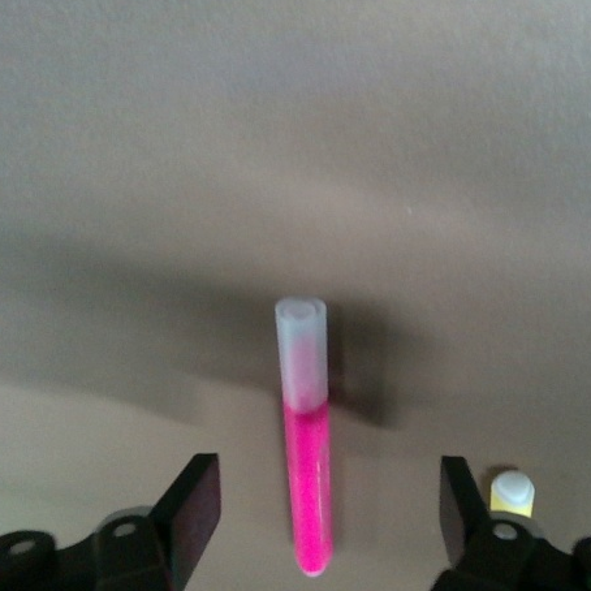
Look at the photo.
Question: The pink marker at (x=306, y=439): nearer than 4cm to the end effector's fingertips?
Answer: Yes

